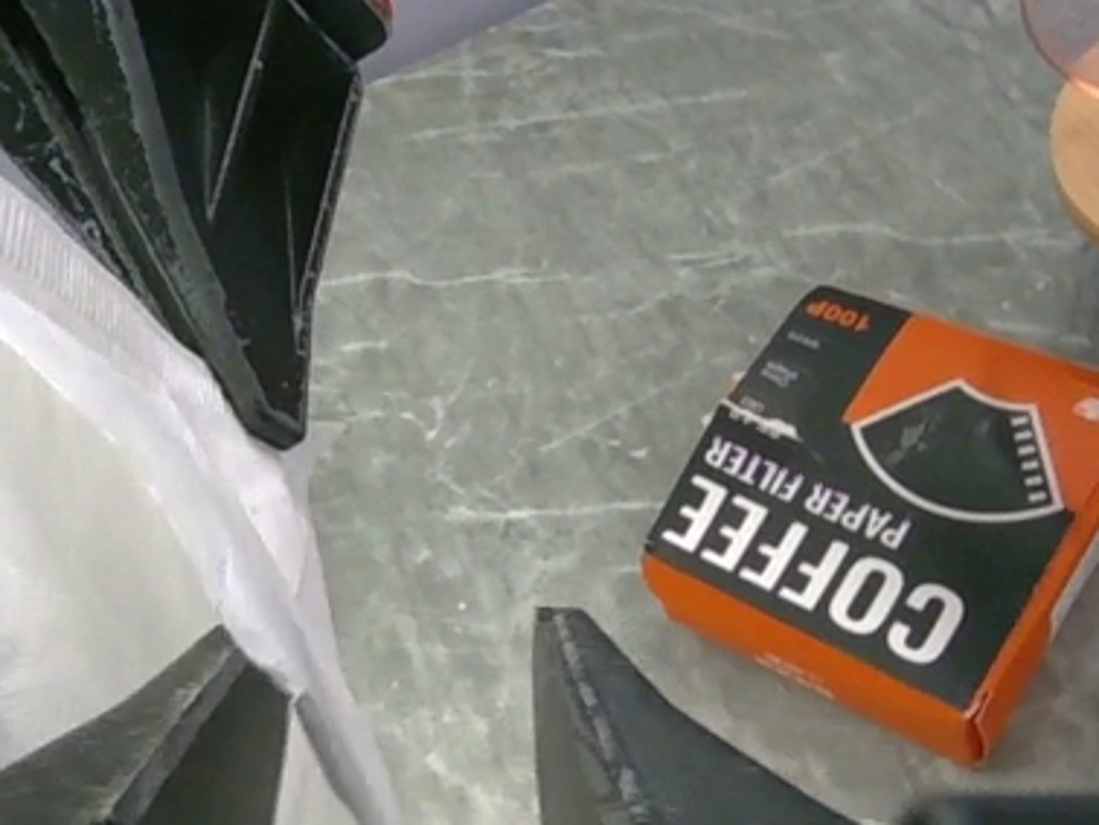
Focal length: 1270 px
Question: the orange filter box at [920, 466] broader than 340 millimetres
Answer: No

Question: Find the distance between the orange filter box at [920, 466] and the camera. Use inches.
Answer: 17.4 inches.

